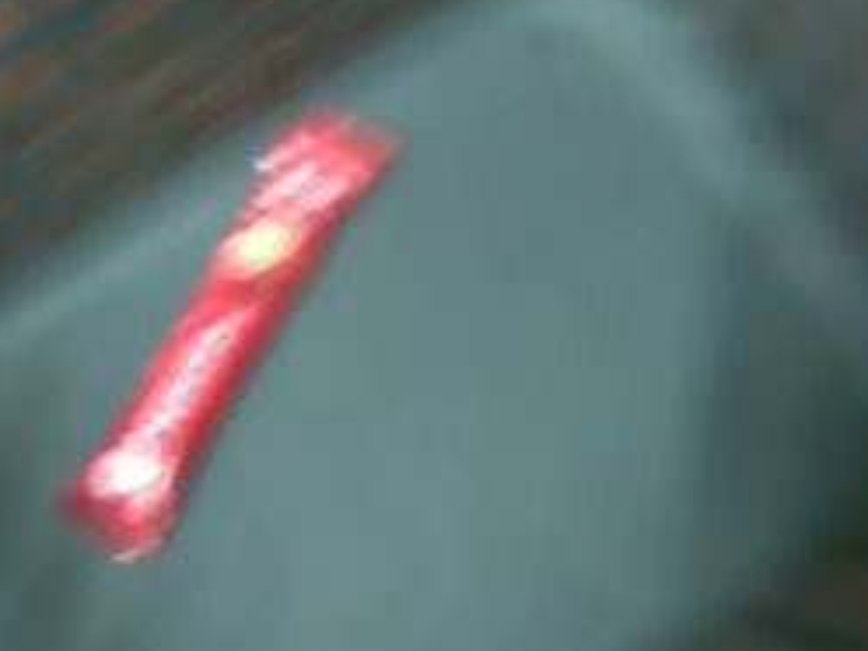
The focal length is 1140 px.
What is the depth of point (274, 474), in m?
0.373
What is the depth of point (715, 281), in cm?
38.9
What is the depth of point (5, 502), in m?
0.369
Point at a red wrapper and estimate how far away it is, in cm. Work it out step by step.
Pixel: (334, 152)
Endpoints: (99, 539), (348, 121)
Apparent size = sqrt((348 - 99)^2 + (539 - 121)^2) = 487 px
Actual size: about 16.2 cm
Distance from the camera = focal length * actual size / apparent size = 1140 * 16.2 / 487 = 37.9 cm
